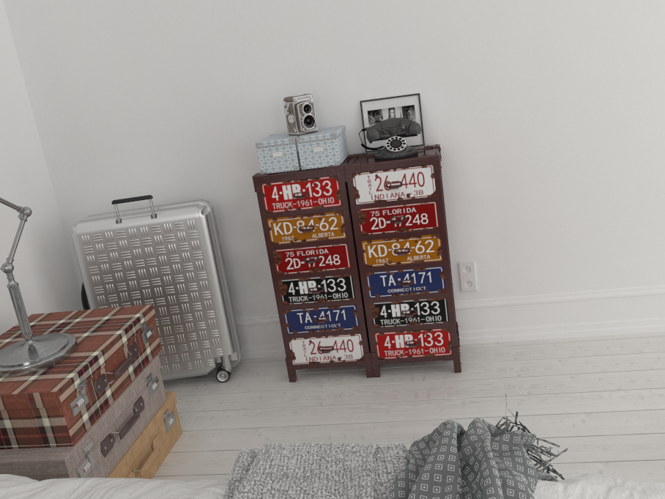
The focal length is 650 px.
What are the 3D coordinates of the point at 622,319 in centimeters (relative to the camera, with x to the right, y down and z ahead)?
(129, 31, 285)

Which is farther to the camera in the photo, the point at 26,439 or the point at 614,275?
the point at 614,275

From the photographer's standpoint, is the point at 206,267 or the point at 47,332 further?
the point at 206,267

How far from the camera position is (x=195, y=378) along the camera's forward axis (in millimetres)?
3070

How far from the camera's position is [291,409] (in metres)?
2.66

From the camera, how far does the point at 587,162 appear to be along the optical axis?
268 cm

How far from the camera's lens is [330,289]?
2.73 m

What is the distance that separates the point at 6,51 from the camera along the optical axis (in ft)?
9.41

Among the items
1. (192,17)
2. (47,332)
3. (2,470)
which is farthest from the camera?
(192,17)

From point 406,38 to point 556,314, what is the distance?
1374 mm

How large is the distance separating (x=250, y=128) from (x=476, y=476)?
2.04 m

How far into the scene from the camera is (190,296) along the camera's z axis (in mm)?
2862

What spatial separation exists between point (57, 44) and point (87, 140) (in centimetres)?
43

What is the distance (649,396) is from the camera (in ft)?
7.78

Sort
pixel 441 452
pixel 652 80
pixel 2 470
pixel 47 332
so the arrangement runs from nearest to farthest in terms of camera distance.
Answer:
pixel 441 452 → pixel 2 470 → pixel 47 332 → pixel 652 80

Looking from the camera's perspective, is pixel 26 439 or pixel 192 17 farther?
pixel 192 17

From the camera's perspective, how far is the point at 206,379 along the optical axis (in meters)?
3.04

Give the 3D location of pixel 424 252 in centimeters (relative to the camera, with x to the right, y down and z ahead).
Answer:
(37, 1, 262)

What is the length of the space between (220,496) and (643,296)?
86.2 inches

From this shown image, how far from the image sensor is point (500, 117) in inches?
106

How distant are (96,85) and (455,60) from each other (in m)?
1.59

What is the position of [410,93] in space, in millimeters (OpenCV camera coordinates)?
(327, -654, 2710)

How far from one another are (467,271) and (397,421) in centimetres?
79
